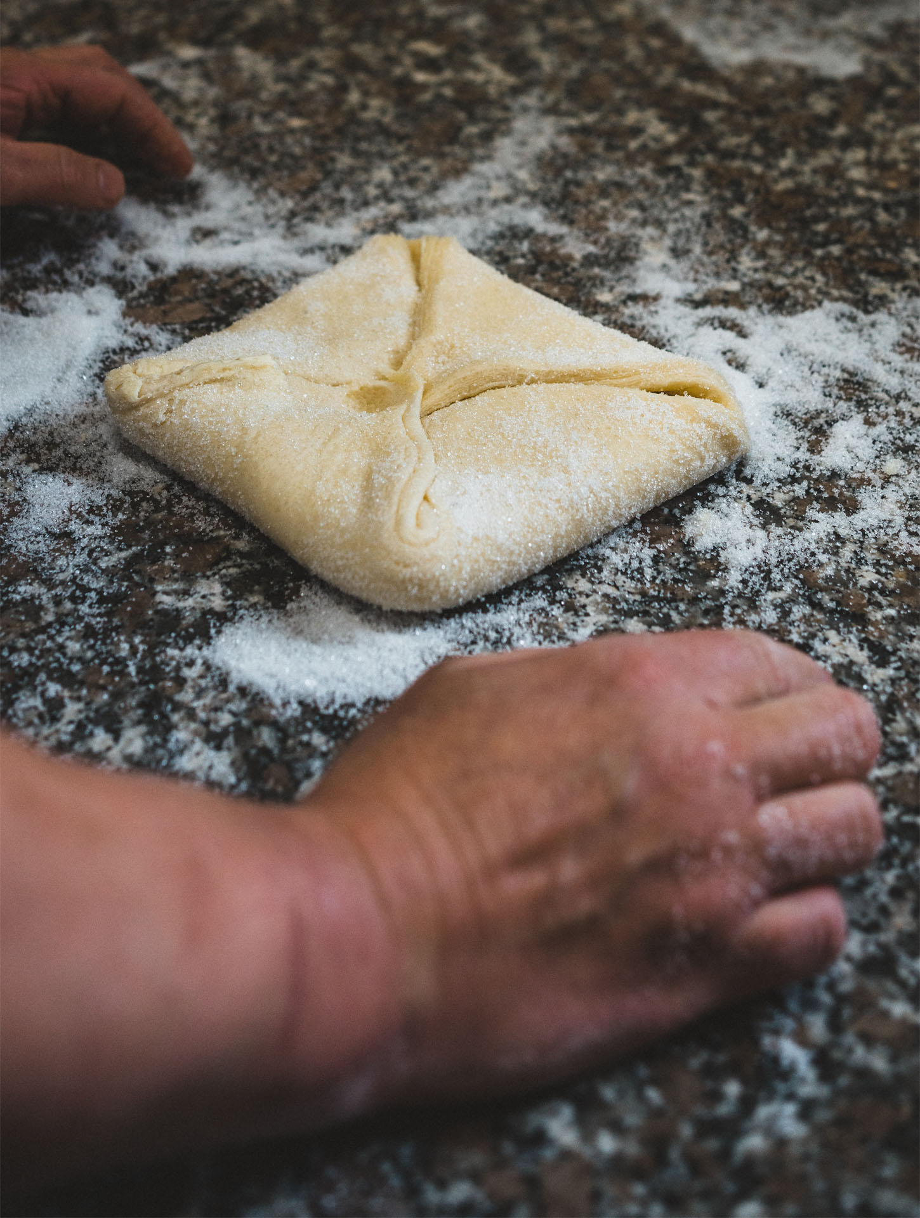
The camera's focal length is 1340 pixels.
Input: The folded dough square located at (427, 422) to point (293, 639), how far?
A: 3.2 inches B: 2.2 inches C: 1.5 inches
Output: A: 3.2 inches
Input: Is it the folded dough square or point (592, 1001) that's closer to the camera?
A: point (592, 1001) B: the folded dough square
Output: A: point (592, 1001)
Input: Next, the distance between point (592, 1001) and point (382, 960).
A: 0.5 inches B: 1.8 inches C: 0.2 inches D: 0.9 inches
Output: B: 1.8 inches
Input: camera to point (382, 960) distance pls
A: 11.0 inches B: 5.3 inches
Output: A: 11.0 inches
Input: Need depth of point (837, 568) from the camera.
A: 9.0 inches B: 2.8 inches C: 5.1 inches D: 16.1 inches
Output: D: 16.1 inches
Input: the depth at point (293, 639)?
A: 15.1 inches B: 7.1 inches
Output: A: 15.1 inches
